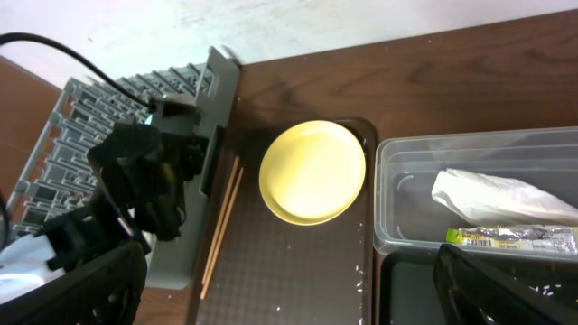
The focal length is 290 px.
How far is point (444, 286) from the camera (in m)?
0.089
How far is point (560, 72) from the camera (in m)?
0.419
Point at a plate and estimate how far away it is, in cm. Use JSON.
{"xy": [312, 172], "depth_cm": 50.7}
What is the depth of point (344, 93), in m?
0.547
